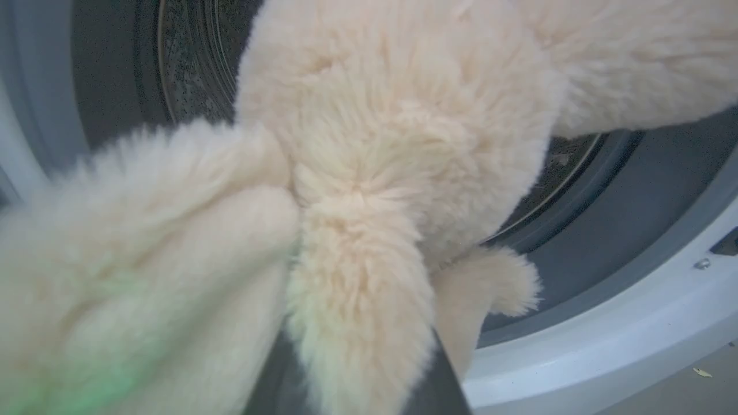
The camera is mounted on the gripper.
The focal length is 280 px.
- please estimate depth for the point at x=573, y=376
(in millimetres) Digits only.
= 234
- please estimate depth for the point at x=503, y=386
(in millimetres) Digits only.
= 252
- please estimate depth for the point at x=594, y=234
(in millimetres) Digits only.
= 199
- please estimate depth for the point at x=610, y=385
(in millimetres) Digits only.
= 220
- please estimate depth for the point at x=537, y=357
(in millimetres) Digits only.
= 226
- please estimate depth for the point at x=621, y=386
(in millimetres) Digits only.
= 214
